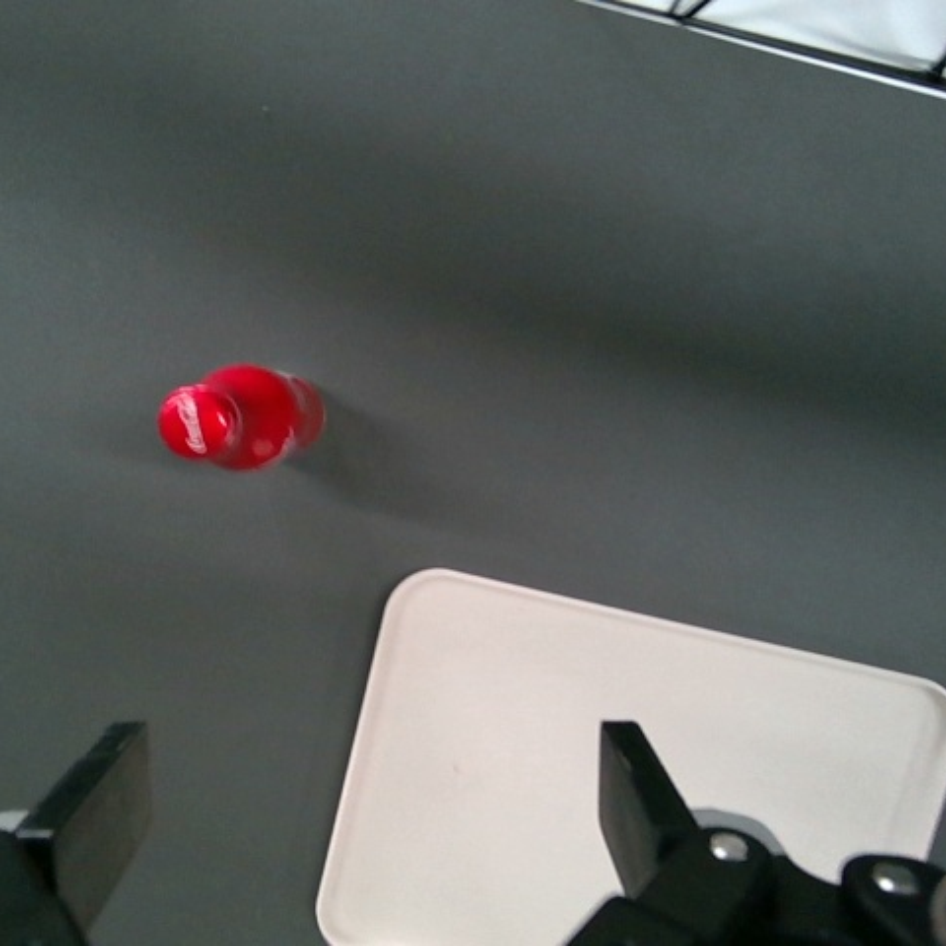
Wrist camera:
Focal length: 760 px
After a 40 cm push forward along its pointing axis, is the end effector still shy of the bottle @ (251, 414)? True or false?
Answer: false
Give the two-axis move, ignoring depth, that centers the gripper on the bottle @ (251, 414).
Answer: Go 6.3 cm left and 5.6 cm up.
